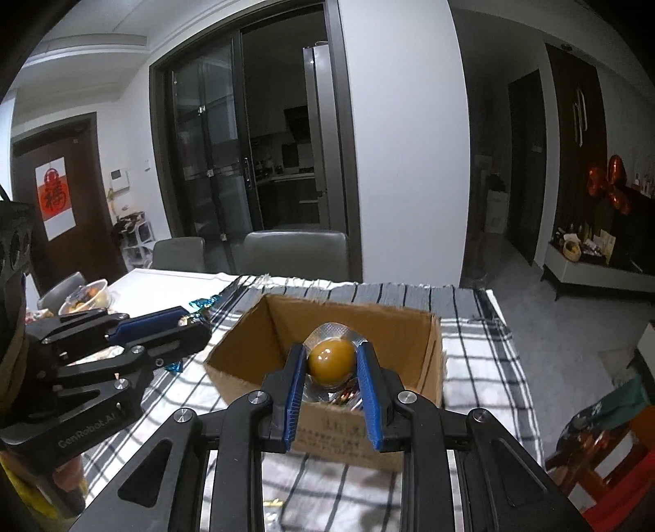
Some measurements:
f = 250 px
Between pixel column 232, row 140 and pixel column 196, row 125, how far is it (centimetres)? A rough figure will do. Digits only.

38

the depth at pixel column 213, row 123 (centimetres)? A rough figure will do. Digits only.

135

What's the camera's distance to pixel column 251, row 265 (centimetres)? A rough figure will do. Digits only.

78

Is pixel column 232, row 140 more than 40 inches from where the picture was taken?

yes

